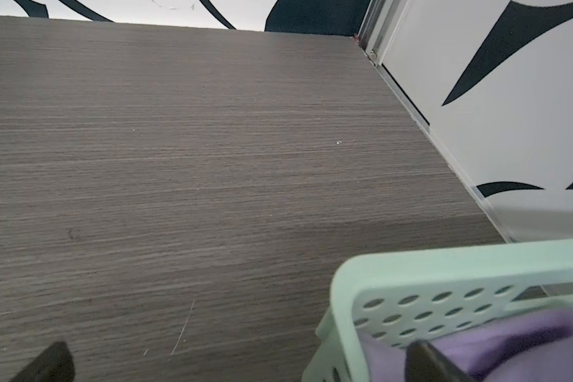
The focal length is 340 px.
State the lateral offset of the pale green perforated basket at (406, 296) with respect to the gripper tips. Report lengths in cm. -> right 6.6 cm
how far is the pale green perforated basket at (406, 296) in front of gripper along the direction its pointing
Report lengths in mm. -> 34 mm
